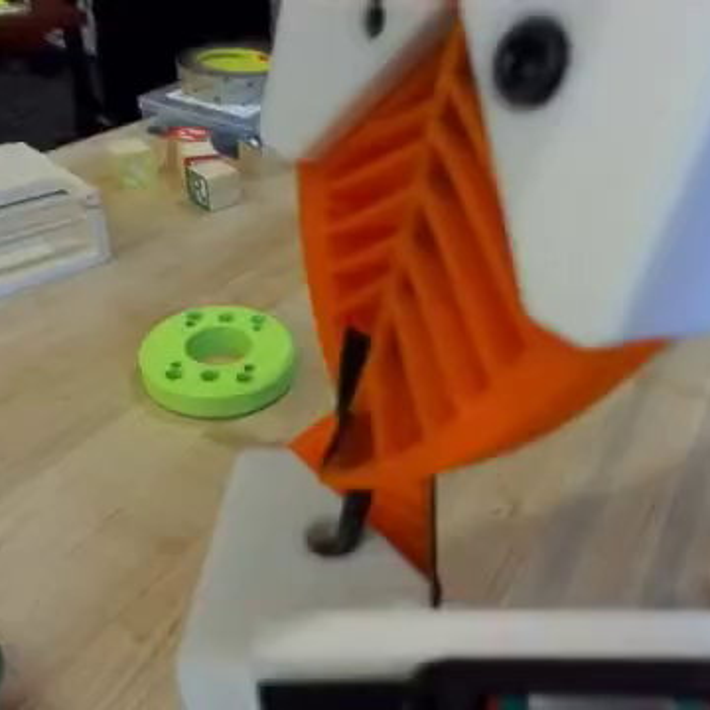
- the lime-green disc at (217, 352)_width: 86 mm
- the lime-green disc at (217, 352) camera distance: 439 mm
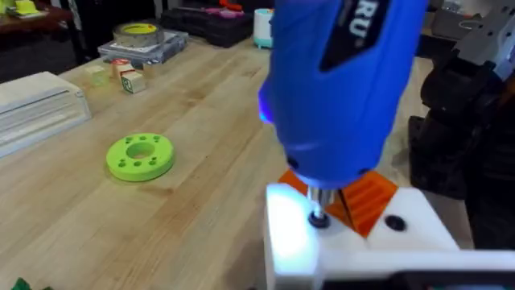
- the lime-green disc at (140, 158) camera distance: 416 mm
